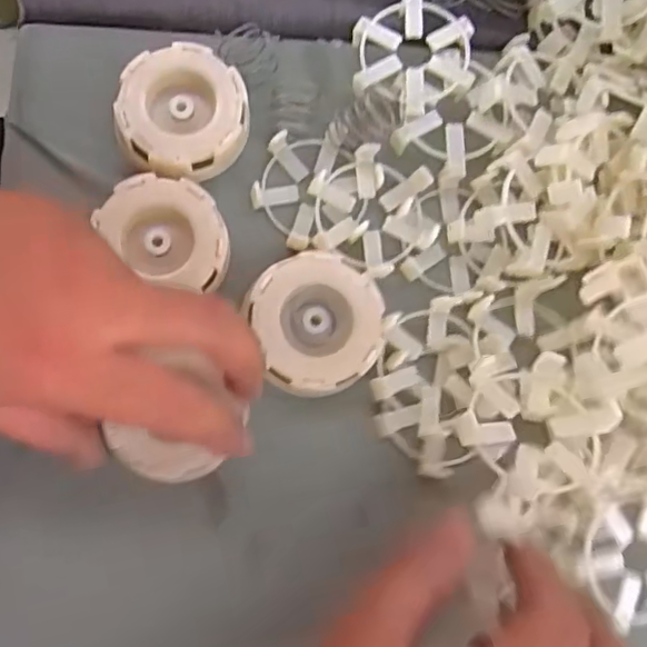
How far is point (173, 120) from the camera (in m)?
0.30
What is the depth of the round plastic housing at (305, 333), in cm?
29.8
